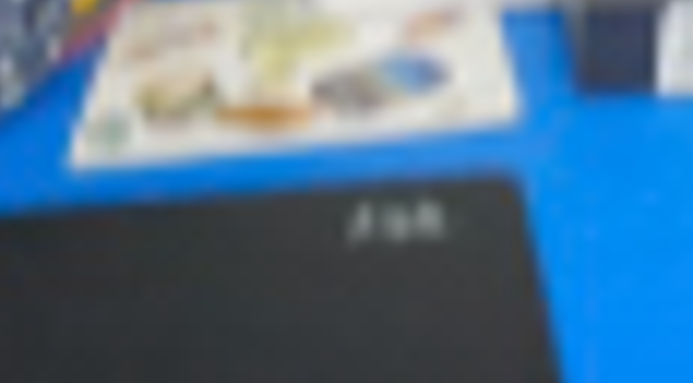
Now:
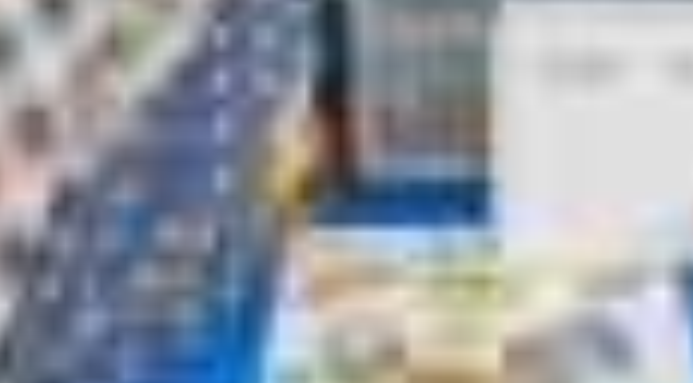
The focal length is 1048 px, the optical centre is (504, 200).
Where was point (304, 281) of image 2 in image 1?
[130, 43]
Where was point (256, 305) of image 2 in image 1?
[81, 67]
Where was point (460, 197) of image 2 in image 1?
out of view
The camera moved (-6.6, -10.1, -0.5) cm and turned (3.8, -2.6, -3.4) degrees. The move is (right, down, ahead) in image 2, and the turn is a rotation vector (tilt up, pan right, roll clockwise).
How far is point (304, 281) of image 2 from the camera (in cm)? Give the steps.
Same point in image 1: (130, 43)
Lens distortion: too large to triangulate
Estimated depth ~ 55.6 cm
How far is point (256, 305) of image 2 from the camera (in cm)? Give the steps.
Same point in image 1: (81, 67)
Lens distortion: too large to triangulate
Estimated depth ~ 54.4 cm
